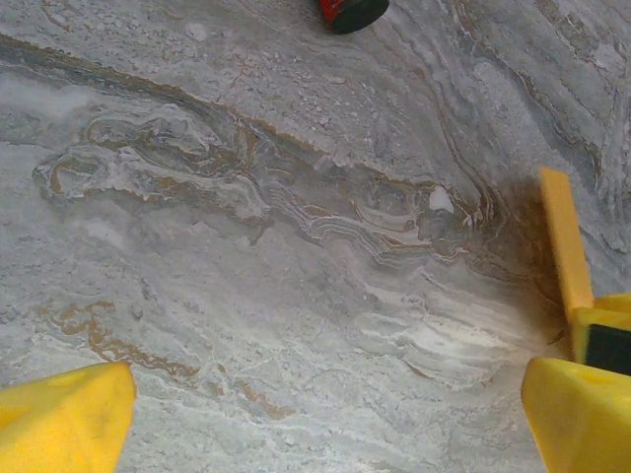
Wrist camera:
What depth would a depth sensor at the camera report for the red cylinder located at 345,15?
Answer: 0.219 metres.
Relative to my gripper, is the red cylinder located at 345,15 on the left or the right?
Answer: Right.
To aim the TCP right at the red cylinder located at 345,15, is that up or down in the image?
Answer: Up.
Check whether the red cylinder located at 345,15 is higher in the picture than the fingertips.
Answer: Yes.
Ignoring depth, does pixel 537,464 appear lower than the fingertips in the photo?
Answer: Yes.
